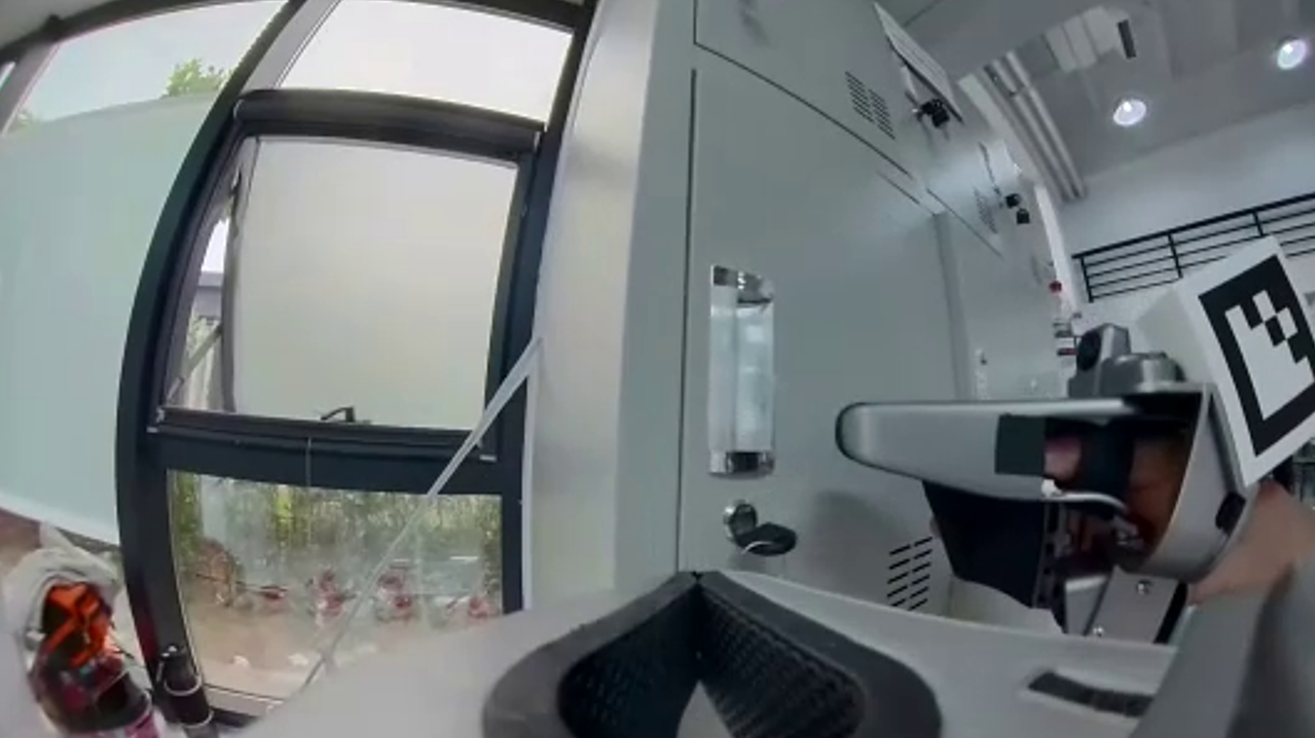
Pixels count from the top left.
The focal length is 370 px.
the handle span ... 10.7 centimetres
the handle distance from viewpoint ... 19.1 centimetres
